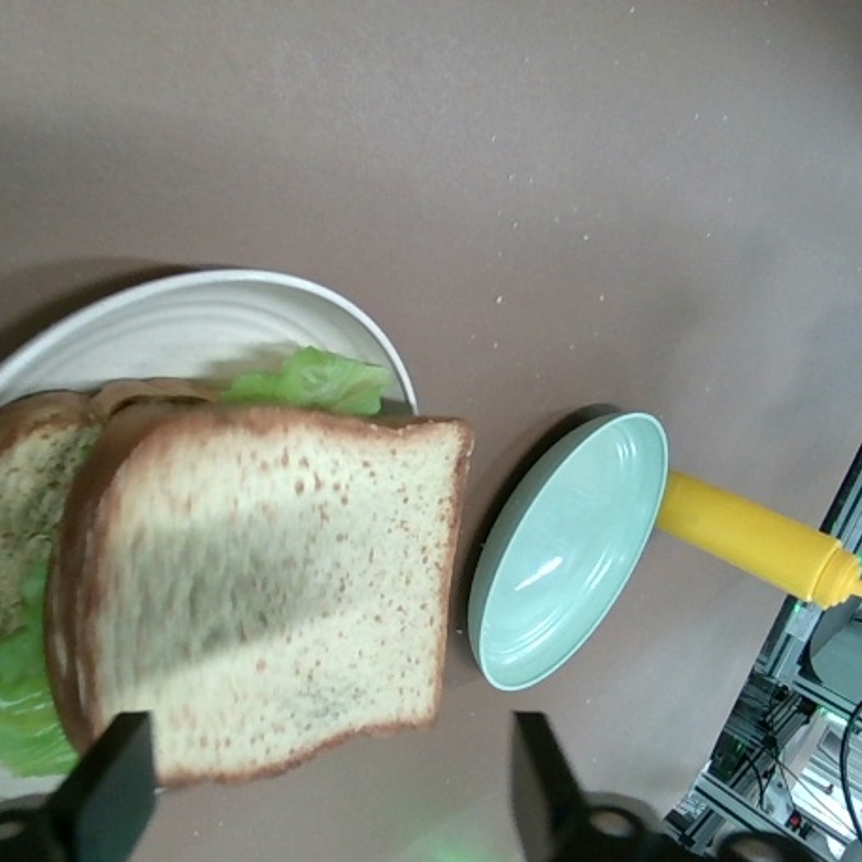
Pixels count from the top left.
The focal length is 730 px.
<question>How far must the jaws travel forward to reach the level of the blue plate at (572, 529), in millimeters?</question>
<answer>325</answer>
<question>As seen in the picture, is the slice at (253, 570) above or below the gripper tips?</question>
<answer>Above.</answer>
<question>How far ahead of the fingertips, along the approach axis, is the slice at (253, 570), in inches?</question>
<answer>1.4</answer>
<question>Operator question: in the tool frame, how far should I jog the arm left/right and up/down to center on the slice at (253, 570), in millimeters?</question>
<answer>24 left, 30 up</answer>
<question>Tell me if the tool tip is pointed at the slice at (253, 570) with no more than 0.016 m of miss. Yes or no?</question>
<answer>No.</answer>
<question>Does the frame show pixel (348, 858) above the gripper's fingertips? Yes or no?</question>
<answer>No.</answer>
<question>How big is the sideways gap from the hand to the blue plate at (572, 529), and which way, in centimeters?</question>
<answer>13.8 right</answer>
